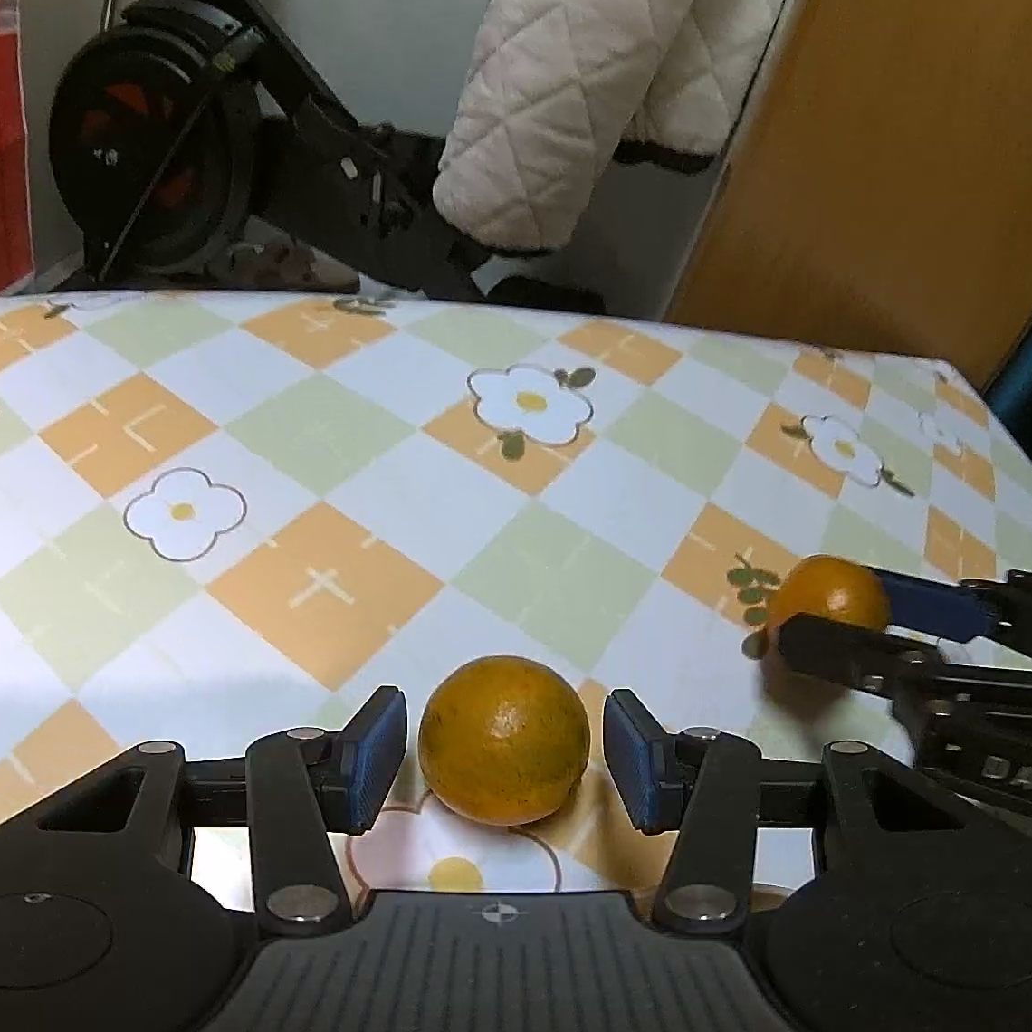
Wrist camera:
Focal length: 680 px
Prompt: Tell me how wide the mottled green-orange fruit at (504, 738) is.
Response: 42 mm

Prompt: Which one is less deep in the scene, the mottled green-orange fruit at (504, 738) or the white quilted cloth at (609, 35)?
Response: the mottled green-orange fruit

